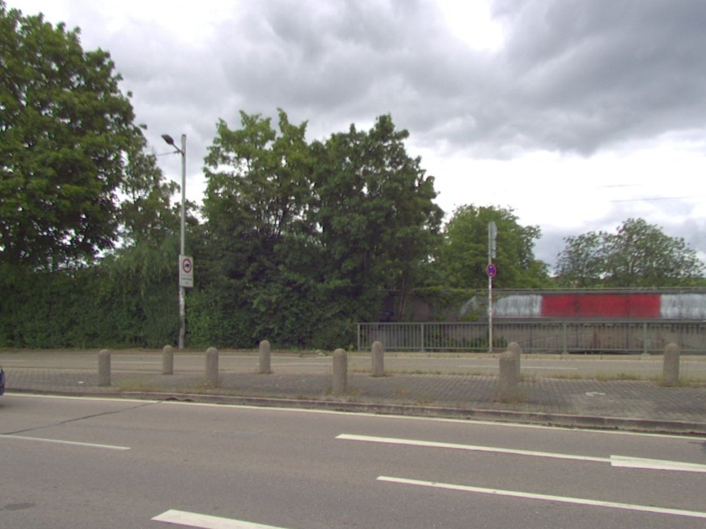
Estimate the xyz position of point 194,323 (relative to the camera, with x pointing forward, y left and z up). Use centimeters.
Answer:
(2488, 633, -228)

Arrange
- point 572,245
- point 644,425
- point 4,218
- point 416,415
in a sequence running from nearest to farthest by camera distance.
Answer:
point 644,425 → point 416,415 → point 4,218 → point 572,245

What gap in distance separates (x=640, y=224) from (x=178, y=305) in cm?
4005

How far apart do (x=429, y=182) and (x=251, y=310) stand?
10304 mm

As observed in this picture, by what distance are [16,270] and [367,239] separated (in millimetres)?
15651

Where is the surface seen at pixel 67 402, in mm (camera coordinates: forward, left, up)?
(10886, 5115, -2401)

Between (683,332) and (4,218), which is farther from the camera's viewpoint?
(683,332)

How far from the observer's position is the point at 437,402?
30.9 feet

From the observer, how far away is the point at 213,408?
989 cm

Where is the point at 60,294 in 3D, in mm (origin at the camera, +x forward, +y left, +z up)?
(26473, 12622, -1223)

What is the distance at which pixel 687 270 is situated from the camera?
4812 cm

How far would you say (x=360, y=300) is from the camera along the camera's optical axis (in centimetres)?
2448

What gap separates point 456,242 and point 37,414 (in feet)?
118

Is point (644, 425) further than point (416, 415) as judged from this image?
No

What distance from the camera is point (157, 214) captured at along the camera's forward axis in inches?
1157

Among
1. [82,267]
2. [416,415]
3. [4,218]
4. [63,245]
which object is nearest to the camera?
[416,415]

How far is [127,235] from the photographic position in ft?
89.1

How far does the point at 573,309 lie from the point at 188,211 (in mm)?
17942

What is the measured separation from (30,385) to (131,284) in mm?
13251

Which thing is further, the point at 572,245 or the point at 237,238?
the point at 572,245

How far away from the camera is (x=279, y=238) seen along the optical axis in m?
24.7

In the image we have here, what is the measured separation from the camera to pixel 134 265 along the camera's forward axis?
2478cm

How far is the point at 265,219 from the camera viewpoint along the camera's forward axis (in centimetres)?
2744
